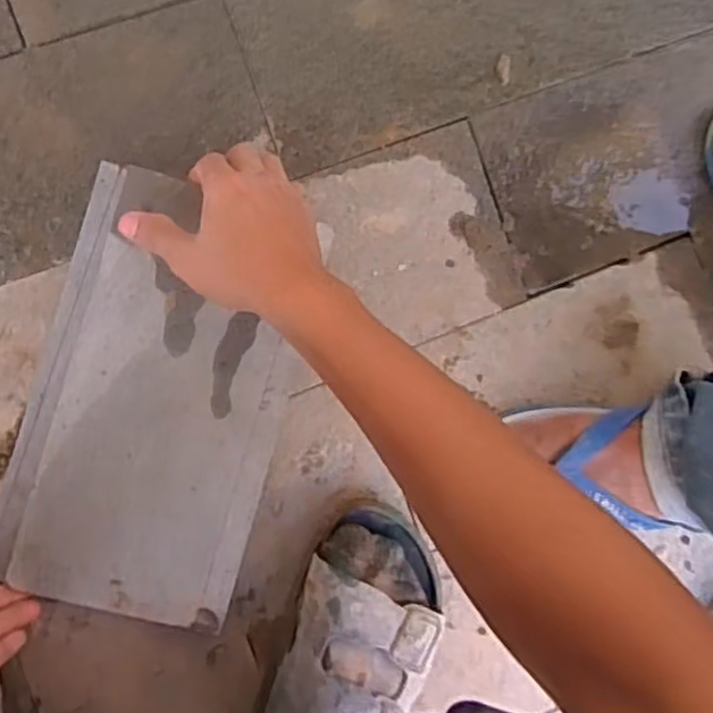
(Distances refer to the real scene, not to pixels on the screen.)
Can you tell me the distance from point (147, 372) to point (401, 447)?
202 mm

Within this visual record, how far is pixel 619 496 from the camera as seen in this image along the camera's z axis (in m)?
0.586

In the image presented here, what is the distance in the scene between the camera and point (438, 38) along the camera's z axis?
1.776 ft

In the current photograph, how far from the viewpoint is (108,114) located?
1.557 feet

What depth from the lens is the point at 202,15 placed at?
1.589 ft

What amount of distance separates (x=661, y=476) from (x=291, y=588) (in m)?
0.276

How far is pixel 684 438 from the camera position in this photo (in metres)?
0.547

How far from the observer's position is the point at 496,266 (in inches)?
23.12

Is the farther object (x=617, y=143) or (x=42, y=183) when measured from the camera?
(x=617, y=143)

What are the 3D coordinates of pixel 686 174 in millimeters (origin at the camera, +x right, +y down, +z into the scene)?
(270, -158, 637)

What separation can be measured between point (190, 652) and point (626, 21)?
0.598 meters

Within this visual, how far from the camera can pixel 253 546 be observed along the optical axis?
0.559m

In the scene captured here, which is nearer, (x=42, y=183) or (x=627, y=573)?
(x=627, y=573)

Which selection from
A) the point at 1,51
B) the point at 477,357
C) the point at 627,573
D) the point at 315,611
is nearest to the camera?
the point at 627,573

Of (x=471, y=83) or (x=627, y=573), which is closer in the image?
(x=627, y=573)

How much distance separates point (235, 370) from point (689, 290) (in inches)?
15.24

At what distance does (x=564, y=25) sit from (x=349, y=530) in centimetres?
42.8

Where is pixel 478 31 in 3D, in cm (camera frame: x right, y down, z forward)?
(9.5, -25.7, 55.3)

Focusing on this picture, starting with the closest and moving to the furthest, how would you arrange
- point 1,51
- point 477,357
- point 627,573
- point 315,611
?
1. point 627,573
2. point 1,51
3. point 315,611
4. point 477,357

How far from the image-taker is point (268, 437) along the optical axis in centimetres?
51.9

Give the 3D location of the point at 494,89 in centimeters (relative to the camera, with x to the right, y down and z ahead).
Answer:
(10.7, -21.3, 56.4)

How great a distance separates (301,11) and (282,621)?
0.452 m

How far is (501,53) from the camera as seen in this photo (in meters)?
0.558
